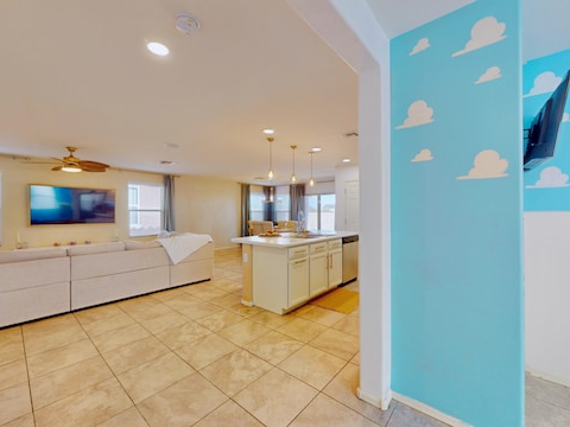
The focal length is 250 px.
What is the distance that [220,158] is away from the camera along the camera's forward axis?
16.8 feet

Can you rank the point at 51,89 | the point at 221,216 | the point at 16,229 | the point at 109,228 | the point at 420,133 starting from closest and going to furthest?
the point at 420,133 < the point at 51,89 < the point at 16,229 < the point at 109,228 < the point at 221,216

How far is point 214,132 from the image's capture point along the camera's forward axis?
11.5ft

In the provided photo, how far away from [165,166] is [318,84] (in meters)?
4.94

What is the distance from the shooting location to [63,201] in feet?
18.0

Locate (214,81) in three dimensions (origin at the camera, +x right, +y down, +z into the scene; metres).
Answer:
(-0.60, -1.12, 2.15)

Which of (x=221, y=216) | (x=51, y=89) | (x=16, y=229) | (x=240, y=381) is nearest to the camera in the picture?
(x=240, y=381)

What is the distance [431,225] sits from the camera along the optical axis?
1508 millimetres

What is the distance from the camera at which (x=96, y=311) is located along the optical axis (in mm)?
3155

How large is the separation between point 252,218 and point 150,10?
815 cm

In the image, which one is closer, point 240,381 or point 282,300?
point 240,381

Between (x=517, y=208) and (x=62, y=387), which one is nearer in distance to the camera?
(x=517, y=208)

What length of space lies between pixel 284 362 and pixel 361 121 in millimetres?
1923

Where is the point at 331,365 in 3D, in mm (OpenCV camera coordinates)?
(375, 1213, 2008)

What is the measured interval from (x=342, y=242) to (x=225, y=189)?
5467 mm

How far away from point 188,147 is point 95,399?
11.6ft

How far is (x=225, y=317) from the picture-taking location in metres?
2.94

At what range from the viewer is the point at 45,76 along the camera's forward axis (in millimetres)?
2091

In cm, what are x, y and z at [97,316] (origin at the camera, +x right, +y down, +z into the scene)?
(-220, 121, 301)

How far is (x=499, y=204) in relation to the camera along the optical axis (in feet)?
4.32

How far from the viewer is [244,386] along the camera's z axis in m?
1.78

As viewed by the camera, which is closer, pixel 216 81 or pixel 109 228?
pixel 216 81

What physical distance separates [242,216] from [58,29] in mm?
7500
